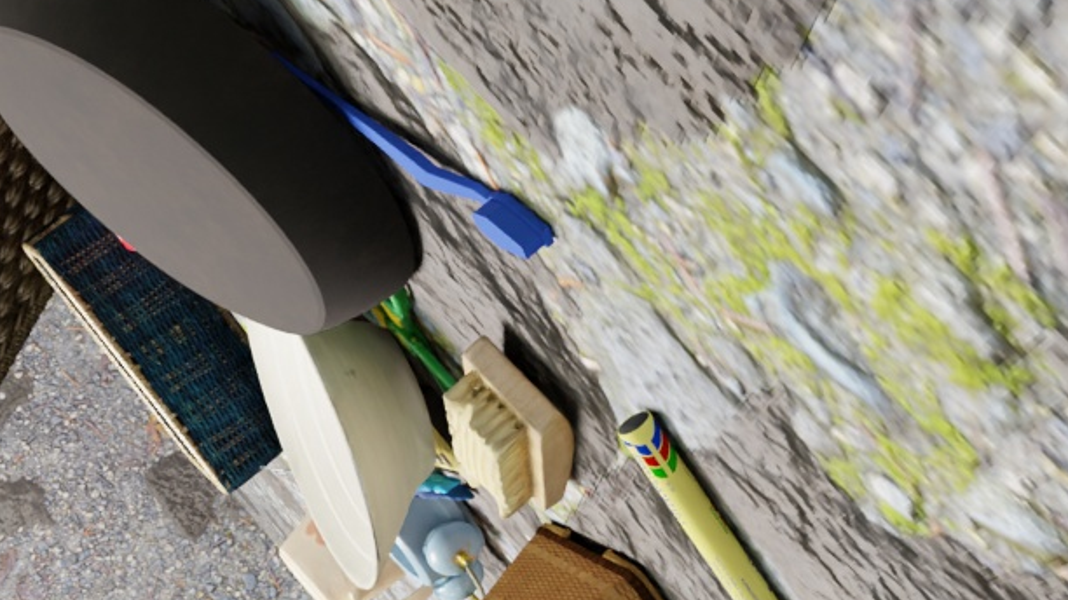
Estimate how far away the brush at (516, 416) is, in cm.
69.7
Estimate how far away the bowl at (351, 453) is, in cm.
85.5
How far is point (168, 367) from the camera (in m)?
0.969
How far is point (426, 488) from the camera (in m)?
0.951
